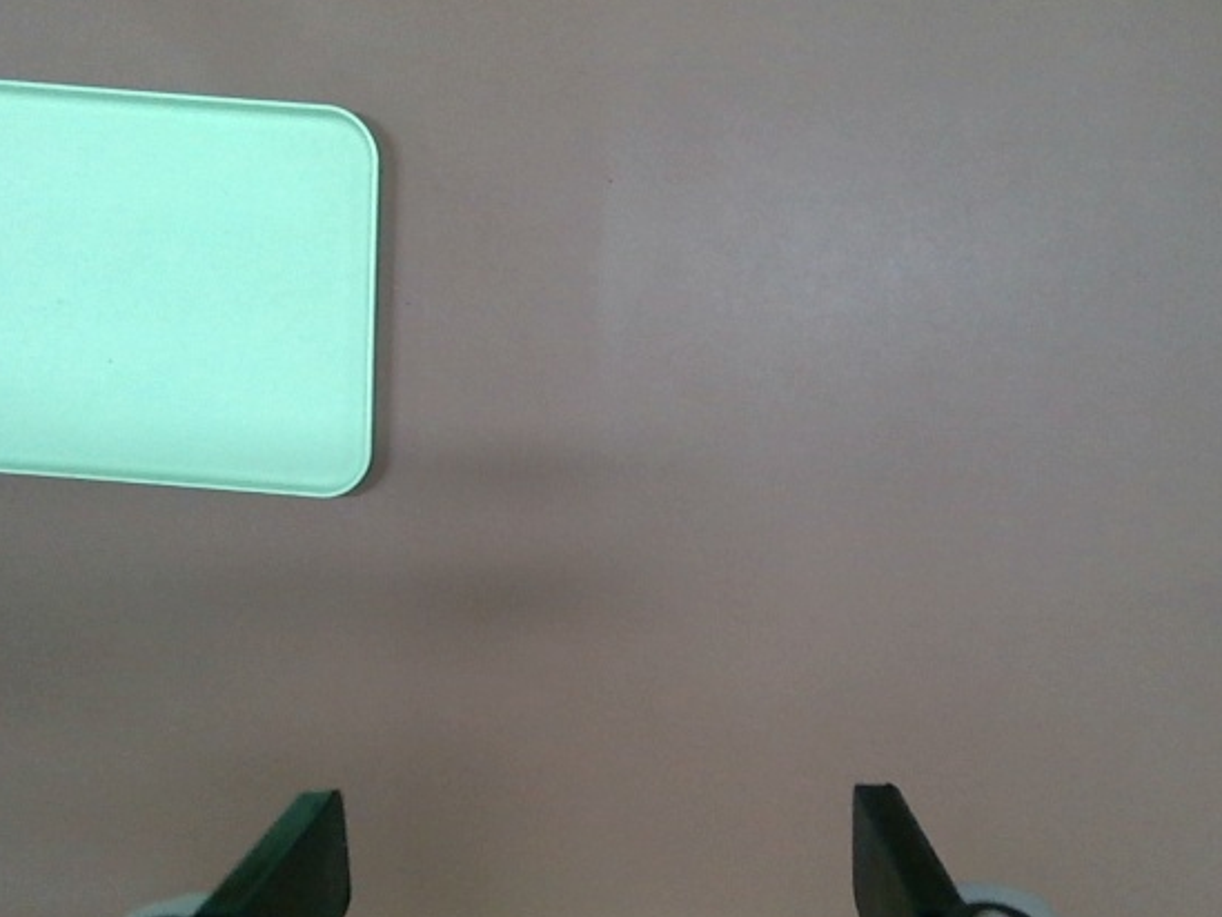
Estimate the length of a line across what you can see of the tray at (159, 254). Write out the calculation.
Actual span ≈ 26.7 cm
Edges: (138, 482), (169, 96)
Apparent span = sqrt((169 - 138)^2 + (482 - 96)^2) = 387 px
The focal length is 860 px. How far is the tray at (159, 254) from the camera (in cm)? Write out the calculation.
Distance from the camera = focal length * actual span / apparent span = 860 * 26.7 / 387 = 59.3 cm
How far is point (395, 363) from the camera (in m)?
0.60
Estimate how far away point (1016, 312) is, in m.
0.59
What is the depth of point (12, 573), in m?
0.64
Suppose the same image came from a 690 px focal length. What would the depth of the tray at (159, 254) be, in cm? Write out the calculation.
Distance from the camera = focal length * actual span / apparent span = 690 * 26.7 / 387 = 47.6 cm
